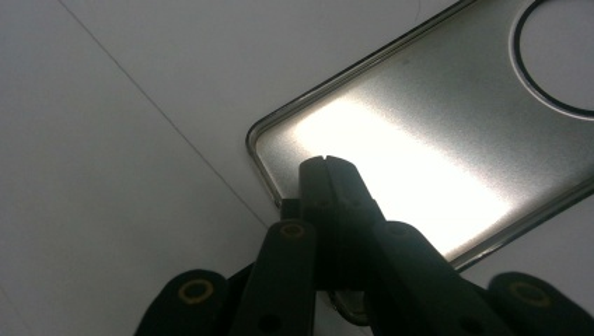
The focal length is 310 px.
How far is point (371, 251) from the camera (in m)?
0.068
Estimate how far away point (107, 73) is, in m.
0.132
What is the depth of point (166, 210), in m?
0.119
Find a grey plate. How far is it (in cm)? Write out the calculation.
Location: (468, 153)
Opposite edges: (375, 53), (491, 250)
Span in the image = sqrt((491 - 375)^2 + (250 - 53)^2) = 229 px
Actual span ≈ 8.5 cm
Depth = focal length * actual span / span in the image = 310 * 8.5 / 229 = 11.5 cm
